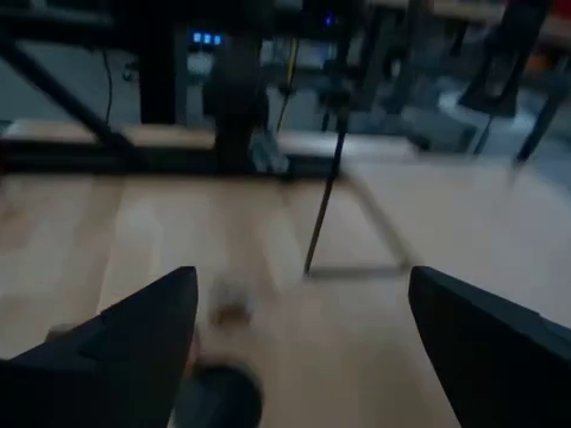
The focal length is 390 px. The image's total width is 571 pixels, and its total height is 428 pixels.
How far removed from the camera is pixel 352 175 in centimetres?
65.3

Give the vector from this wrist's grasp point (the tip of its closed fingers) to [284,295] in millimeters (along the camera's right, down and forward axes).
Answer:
(-6, 65, 294)

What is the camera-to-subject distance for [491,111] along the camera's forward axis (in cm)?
158.9

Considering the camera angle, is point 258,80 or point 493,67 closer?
point 258,80

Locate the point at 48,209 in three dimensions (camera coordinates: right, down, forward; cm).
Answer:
(-28.9, -0.5, 45.5)

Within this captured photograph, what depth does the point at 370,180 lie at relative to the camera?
0.656 m

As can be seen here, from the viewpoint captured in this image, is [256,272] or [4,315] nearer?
[4,315]

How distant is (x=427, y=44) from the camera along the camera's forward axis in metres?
2.318

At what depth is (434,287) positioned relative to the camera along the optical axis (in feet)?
0.306

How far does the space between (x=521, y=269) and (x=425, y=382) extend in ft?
0.856

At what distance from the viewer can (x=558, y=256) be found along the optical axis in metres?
0.555

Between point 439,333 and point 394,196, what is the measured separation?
0.551m

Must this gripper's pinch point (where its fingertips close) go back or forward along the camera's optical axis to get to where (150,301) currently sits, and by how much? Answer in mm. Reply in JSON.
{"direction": "back", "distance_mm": 30}

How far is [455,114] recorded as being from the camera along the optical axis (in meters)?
1.658

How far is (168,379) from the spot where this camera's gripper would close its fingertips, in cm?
4.4

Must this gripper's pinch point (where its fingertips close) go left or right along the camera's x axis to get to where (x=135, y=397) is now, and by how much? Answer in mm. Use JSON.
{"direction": "left", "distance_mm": 32}

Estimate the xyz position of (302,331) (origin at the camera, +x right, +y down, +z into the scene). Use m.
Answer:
(0.016, 0.111, 0.369)

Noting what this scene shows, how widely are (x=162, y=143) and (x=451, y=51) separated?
2.270m

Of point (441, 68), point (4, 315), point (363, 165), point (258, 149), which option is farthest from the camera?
point (441, 68)

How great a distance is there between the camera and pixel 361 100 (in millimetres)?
2560

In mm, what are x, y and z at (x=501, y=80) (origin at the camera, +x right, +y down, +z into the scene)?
(885, -550, 1628)

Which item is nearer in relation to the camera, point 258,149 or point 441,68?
point 258,149

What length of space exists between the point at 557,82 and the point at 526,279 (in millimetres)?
2696

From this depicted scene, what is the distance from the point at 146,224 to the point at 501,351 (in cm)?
44.4

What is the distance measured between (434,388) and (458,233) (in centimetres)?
27.8

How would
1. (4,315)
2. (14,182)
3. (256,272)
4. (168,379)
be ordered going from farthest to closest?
(14,182)
(256,272)
(4,315)
(168,379)

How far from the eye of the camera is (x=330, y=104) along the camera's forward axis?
3.073 metres
